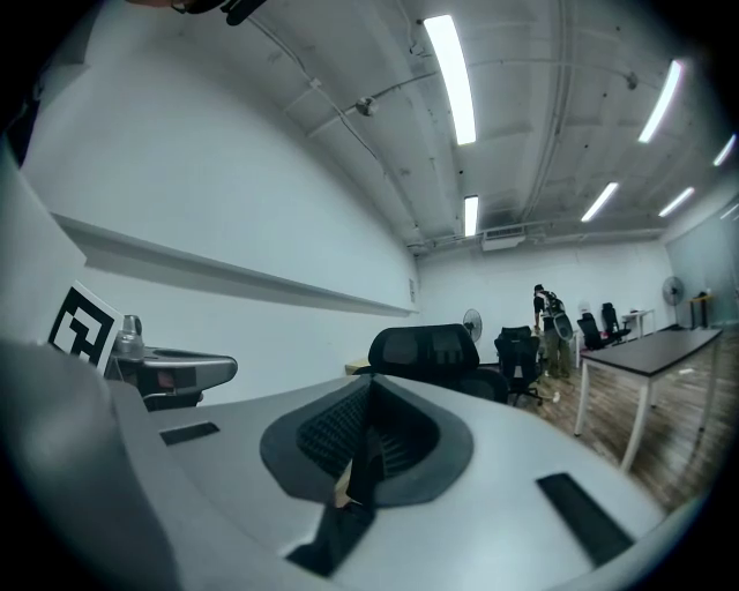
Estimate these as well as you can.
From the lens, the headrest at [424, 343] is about 0.55 metres away.
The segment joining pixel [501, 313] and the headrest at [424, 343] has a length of 3.88 metres.
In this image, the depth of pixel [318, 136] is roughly 1.50 metres.
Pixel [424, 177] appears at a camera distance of 2.28 metres.
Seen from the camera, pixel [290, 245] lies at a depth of 1.21 metres.
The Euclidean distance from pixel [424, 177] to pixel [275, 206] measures 2.19 metres.
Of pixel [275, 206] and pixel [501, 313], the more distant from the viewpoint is pixel [501, 313].
